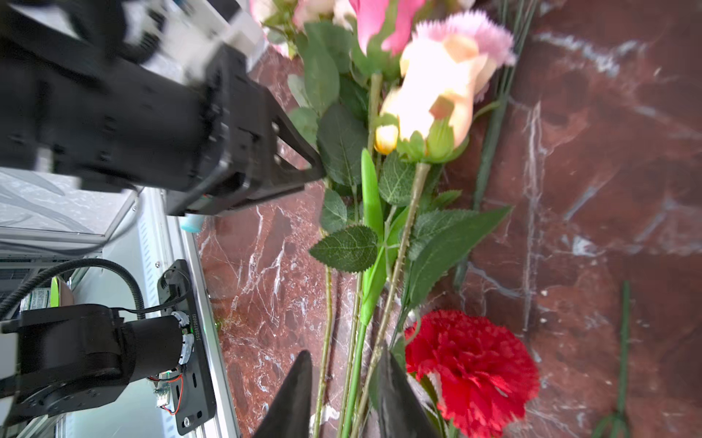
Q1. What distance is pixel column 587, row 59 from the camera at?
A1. 157 millimetres.

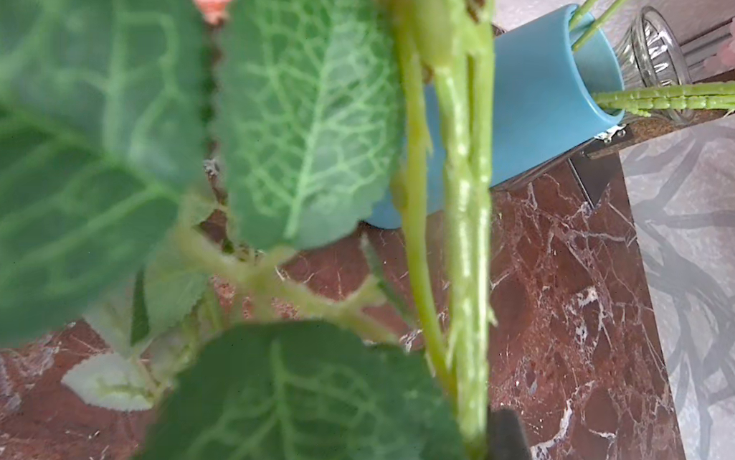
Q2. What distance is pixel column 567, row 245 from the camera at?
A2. 582 millimetres.

